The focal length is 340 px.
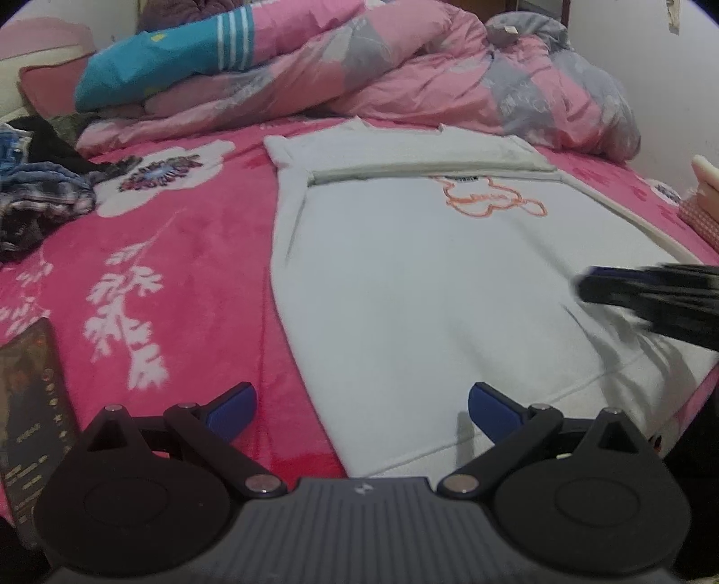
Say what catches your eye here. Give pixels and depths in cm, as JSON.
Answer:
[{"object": "pink floral bed blanket", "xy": [170, 269], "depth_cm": 22.7}]

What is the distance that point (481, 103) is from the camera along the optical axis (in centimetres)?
56.7

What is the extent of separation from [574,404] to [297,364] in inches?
6.18

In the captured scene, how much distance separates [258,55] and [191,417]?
2.321 feet

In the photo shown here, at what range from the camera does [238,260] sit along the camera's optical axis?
0.236 meters

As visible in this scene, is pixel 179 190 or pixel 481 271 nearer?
pixel 481 271

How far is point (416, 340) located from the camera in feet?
0.620

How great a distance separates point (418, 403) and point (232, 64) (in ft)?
2.271

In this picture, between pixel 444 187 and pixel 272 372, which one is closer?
pixel 272 372

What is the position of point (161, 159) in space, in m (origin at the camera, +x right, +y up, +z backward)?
(-0.330, 0.246, -0.443)

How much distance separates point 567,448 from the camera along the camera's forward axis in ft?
0.251

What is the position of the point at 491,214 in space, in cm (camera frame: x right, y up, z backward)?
(13.6, 9.7, -32.1)

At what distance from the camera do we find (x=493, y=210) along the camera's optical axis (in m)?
0.329

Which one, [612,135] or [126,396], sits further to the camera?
[612,135]

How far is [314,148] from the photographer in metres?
0.425

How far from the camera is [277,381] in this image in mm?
167

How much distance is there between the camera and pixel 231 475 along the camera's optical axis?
0.200 feet

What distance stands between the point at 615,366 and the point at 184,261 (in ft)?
1.058
